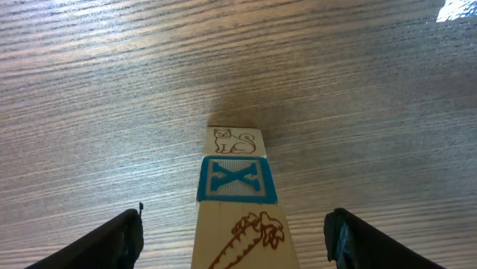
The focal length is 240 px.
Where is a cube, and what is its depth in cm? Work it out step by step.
Pixel: (235, 180)
Opposite edges: (199, 178), (272, 180)
Size in the image = √((272 - 199)² + (180 - 178)²) = 73 px
Actual size ≈ 3.1 cm
Distance from the camera = focal length × actual size / size in the image = 240 × 3.1 / 73 = 10.2 cm
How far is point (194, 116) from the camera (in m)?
0.14
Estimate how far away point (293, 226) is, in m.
0.18
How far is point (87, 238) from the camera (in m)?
0.07
